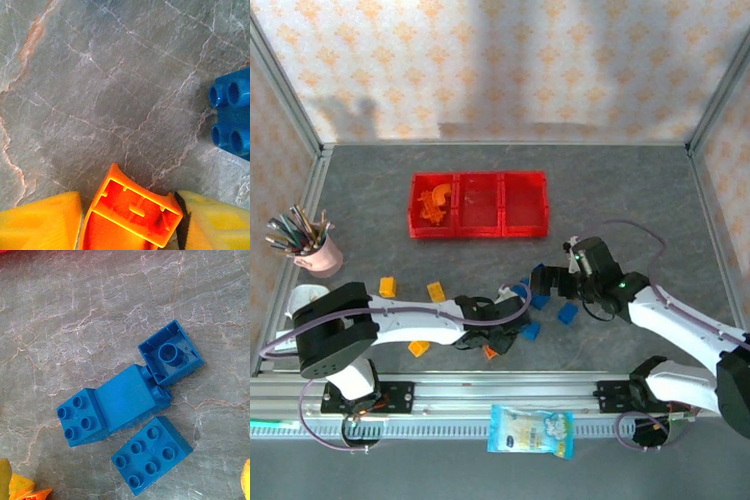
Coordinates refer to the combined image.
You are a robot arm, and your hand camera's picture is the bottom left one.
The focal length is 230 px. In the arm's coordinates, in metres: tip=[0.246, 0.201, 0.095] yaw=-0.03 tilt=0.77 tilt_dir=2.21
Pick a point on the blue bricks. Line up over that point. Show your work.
Blue bricks: at (129, 403)
Going straight down, the gripper lands at: (176, 449)
Error right in the picture: about -0.026 m
Error up in the picture: about 0.029 m
Picture right, in the arm's axes = (cos(yaw), sin(yaw)) = (cos(-0.03), sin(-0.03)) = (1.000, -0.030)
Picture up, in the arm's axes = (-sin(yaw), cos(yaw)) = (0.030, 1.000)
Move = error right * picture right + error up * picture up = -0.026 * (1.000, -0.030) + 0.029 * (0.030, 1.000) = (-0.025, 0.030) m
New position = tip + move = (0.246, 0.201) + (-0.025, 0.030) = (0.221, 0.231) m
Distance to move = sqrt((-0.025)^2 + 0.030^2) = 0.039 m
Already lined up (within 0.02 m)? 0.039 >= 0.02, so no
